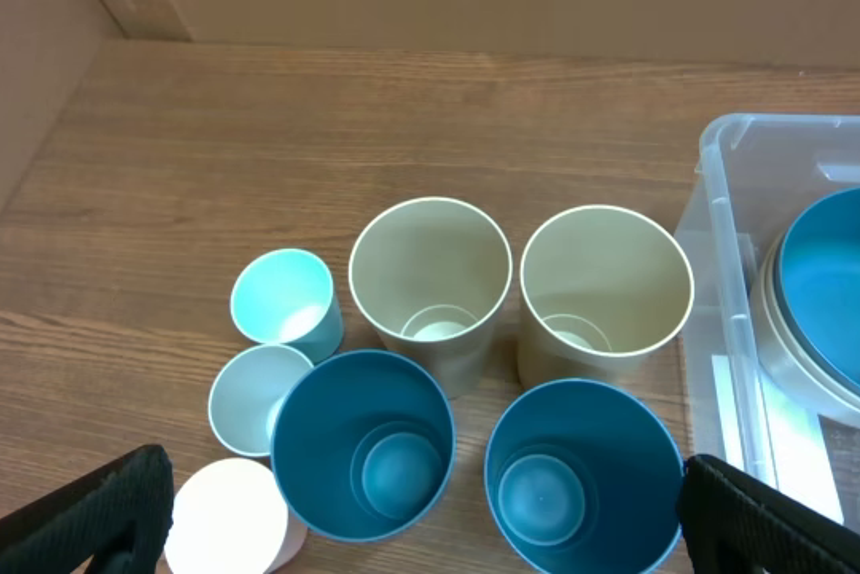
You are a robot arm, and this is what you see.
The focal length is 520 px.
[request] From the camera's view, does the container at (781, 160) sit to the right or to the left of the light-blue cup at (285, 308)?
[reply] Right
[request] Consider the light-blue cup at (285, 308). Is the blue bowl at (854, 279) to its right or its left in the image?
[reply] Right
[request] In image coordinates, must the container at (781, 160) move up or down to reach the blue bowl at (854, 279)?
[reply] Down
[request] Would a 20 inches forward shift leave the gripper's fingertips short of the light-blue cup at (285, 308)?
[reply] No
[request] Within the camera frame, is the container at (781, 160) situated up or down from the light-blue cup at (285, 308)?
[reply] Up
